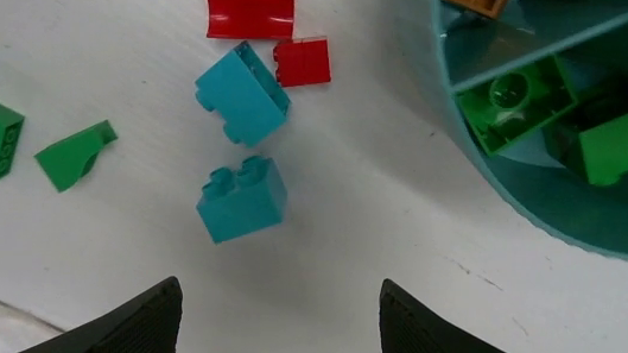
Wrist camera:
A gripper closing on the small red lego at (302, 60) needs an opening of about 0.020 meters.
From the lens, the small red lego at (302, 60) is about 0.178 meters away.
